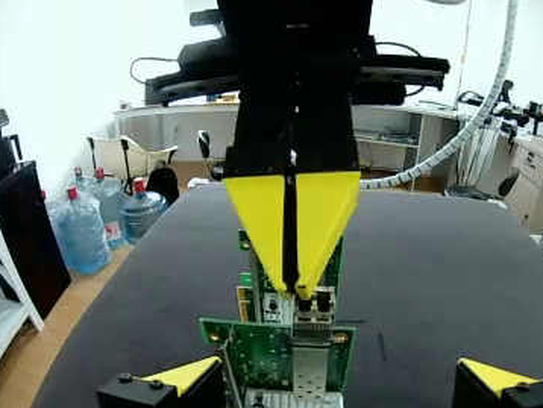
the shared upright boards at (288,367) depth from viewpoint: 12.8 centimetres
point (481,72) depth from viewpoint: 227.5 centimetres
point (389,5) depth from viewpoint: 230.0 centimetres
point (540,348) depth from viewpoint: 23.5 centimetres
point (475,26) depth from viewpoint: 214.1 centimetres
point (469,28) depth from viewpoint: 213.5 centimetres
